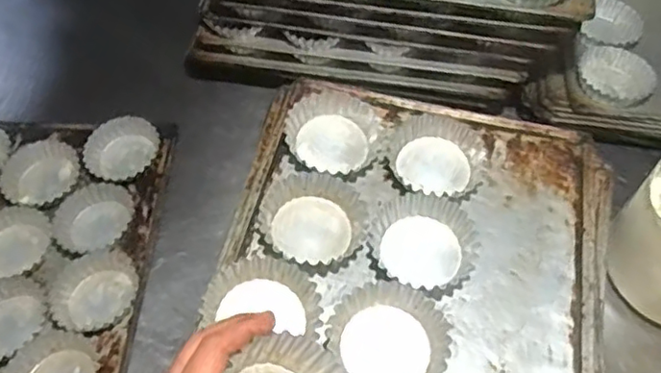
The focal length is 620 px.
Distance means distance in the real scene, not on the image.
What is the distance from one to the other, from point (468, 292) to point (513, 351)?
0.211 feet

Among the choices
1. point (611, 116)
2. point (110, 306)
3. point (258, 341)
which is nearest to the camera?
point (258, 341)

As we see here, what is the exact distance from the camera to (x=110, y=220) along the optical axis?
0.803 meters

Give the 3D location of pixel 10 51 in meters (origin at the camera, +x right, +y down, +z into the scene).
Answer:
(-0.501, -0.211, 0.971)

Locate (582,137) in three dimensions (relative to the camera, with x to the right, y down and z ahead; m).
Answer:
(0.272, -0.052, 0.671)

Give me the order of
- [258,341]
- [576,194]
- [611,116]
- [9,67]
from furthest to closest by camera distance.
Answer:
[9,67] > [611,116] > [576,194] > [258,341]

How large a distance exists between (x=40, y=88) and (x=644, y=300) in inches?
34.65

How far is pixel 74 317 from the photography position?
71.1 cm

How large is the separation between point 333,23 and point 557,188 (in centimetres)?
36.5

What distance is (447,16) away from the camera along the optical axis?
0.773 m

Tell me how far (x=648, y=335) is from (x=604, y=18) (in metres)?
0.469

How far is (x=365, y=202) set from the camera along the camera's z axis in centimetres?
61.4

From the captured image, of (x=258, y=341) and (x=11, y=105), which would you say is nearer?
(x=258, y=341)

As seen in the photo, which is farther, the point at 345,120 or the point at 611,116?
the point at 611,116

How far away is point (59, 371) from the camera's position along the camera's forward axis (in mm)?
677

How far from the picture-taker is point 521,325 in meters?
0.554

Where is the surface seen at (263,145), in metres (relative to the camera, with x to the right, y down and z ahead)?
(-0.070, -0.043, 0.649)

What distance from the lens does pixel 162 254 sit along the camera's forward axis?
770mm

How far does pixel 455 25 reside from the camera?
787 mm

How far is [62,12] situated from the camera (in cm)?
102.3

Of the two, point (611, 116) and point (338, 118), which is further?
point (611, 116)

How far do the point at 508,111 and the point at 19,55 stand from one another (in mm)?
751

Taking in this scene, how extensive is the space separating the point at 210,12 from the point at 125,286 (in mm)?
374
